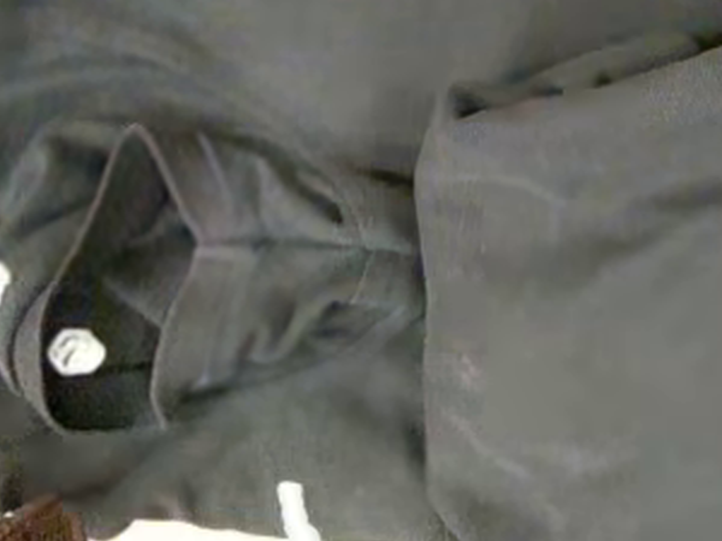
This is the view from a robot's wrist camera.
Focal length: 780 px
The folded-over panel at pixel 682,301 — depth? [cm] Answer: 21.7 centimeters
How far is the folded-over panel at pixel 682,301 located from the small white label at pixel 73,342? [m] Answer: 0.212 meters
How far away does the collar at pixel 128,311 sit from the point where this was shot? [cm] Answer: 29.2 centimeters
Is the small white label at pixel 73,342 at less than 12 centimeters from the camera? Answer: No
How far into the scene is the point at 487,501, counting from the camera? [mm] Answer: 249 millimeters
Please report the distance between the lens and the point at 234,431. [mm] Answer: 309 millimeters
